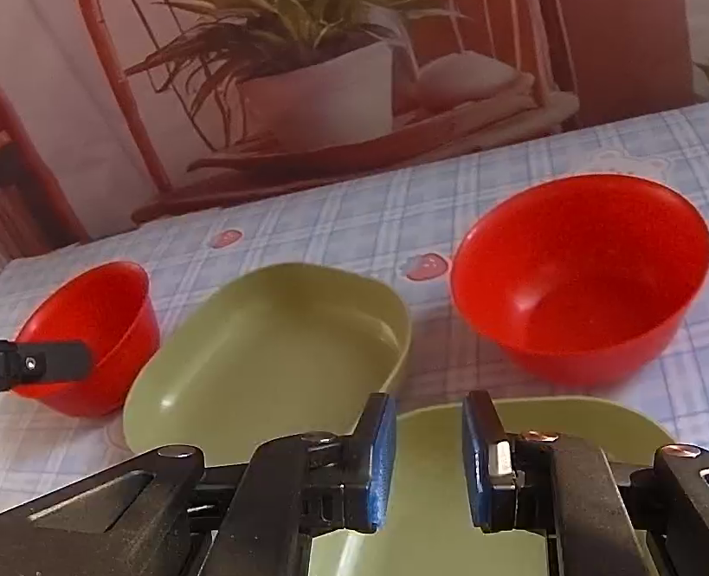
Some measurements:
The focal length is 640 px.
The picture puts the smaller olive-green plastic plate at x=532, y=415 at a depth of 228 mm.
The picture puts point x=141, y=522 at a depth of 72 mm.
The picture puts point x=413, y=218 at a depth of 421 mm.
